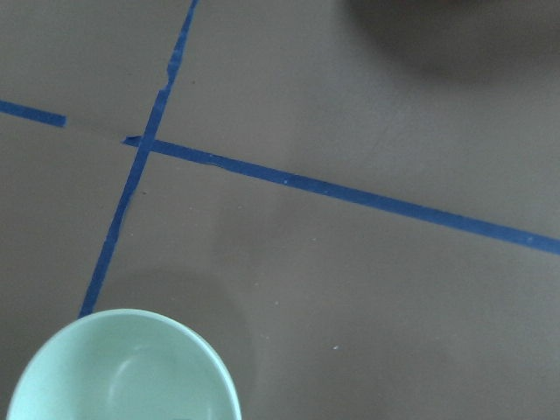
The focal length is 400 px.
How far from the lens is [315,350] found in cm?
27.2

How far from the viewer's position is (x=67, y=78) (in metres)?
0.330

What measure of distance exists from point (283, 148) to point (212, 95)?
2.80 inches

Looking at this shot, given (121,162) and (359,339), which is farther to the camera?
(121,162)

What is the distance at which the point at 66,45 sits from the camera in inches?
13.25

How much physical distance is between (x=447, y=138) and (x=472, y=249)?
81mm

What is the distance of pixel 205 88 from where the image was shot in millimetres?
317

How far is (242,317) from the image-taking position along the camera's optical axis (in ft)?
0.919

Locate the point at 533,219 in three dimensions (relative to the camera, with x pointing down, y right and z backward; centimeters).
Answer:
(0.7, 17.2, -27.5)

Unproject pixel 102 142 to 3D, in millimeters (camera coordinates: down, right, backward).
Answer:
(-52, -139, -316)

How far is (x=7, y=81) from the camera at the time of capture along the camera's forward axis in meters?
0.335

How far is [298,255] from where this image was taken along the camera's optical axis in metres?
0.285

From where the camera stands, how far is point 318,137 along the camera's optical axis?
0.300 meters

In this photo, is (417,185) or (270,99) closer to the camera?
(417,185)

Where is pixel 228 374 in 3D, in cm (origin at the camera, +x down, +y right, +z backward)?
(11.2, -3.5, -27.4)

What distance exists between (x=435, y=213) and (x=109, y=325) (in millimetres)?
230

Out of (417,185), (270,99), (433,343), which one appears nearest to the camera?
(433,343)

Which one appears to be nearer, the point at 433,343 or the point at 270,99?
the point at 433,343

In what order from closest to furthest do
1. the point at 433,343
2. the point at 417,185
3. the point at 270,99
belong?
the point at 433,343
the point at 417,185
the point at 270,99

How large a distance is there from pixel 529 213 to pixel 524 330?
0.078 m

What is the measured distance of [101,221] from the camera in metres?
0.303

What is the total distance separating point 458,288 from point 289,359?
12.3cm

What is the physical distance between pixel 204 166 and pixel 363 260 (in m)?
0.135
